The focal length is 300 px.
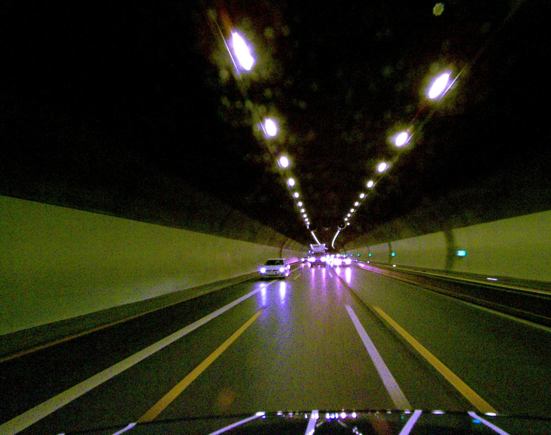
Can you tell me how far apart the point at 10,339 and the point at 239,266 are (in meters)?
19.5

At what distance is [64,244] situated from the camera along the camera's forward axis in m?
9.15

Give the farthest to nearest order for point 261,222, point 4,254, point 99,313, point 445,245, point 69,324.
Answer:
point 261,222 → point 445,245 → point 99,313 → point 69,324 → point 4,254

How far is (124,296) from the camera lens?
11146 millimetres

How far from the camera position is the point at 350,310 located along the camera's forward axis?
847 cm

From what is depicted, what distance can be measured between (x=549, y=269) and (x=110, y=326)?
52.7ft

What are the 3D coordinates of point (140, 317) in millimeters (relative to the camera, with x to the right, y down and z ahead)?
(-3882, 2955, 9288)

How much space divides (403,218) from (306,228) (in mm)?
32232

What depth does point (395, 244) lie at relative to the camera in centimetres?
3812

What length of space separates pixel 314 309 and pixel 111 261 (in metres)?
7.00

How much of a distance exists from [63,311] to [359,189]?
24861 millimetres

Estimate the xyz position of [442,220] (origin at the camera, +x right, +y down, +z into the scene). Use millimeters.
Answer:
(12568, 138, 21426)

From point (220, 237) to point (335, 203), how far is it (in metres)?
20.8

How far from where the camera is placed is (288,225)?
43880 millimetres

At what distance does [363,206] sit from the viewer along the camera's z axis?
36.1 metres

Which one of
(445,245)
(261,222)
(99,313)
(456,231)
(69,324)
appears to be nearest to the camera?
(69,324)

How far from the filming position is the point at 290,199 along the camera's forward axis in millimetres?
29670

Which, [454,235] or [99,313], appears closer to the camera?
[99,313]

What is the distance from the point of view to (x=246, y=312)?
9231mm

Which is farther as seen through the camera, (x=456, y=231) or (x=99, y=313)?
(x=456, y=231)

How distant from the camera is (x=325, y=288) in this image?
14389 millimetres

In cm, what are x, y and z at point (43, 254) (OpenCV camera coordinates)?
(-575, 100, 854)

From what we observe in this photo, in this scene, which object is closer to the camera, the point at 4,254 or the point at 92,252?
the point at 4,254
